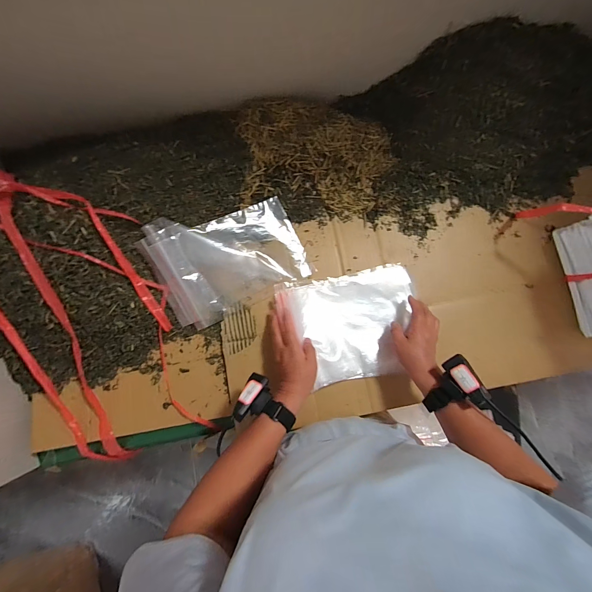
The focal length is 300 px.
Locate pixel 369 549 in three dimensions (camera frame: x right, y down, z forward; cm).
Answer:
(4.9, 16.8, 19.9)

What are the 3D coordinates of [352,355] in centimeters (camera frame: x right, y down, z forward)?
(10.4, 11.0, 55.4)

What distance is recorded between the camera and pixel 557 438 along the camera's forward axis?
127.8 centimetres

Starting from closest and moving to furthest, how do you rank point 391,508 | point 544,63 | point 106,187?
point 391,508 < point 106,187 < point 544,63

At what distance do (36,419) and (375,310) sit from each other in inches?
25.23

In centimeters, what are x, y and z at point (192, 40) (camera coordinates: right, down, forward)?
(-27.4, -67.4, 79.2)

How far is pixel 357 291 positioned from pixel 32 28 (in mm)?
822

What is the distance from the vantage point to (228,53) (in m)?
0.85

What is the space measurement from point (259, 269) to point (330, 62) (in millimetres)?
799

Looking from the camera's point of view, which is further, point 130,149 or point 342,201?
point 342,201

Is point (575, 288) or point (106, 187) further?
point (575, 288)

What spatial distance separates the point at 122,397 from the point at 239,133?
20.58 inches

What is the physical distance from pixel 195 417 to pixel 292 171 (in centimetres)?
49.9

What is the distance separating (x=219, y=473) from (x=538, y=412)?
148.4cm

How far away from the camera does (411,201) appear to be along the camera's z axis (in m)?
0.61

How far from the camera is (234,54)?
33.80 inches

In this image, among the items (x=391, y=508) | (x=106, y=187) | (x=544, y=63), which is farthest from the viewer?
(x=544, y=63)

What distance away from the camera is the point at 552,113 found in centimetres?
56.7

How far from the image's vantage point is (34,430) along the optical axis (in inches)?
20.51

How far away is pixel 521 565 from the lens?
0.18 metres

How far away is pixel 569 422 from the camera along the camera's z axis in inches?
50.52

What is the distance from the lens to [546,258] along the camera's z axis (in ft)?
1.98

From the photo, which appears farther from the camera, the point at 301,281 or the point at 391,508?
the point at 301,281
